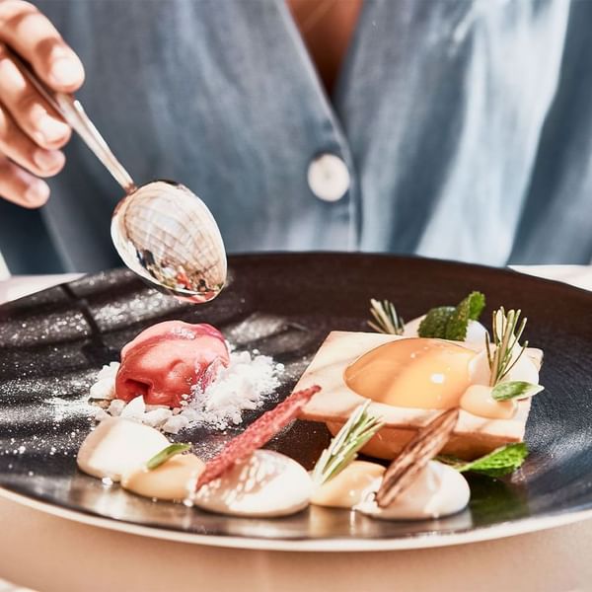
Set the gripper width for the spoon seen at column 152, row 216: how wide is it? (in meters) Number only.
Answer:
0.04
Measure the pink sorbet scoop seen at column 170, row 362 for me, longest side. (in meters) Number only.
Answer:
0.05
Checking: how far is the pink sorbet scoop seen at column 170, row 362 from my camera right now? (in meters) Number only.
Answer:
0.67
